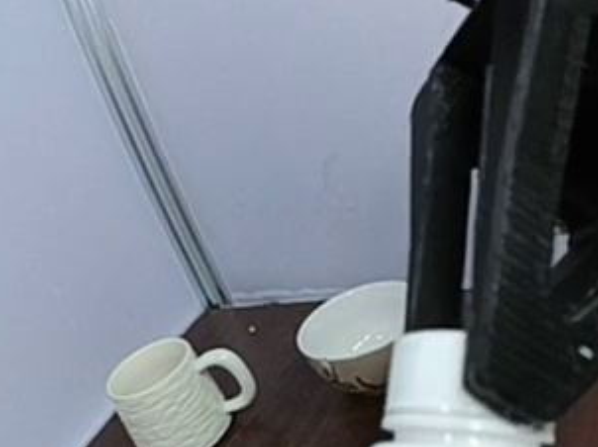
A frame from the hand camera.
| the point at (218, 269) distance to camera | 37 inches |
| depth at the point at (197, 8) | 30 inches |
| the point at (234, 84) camera range | 30 inches |
| the point at (234, 84) distance from the point at (537, 2) | 28 inches |
| d(the point at (218, 269), the point at (197, 8)) | 14 inches |
| depth order the point at (331, 262) vs the point at (537, 2) - farther | the point at (331, 262) |
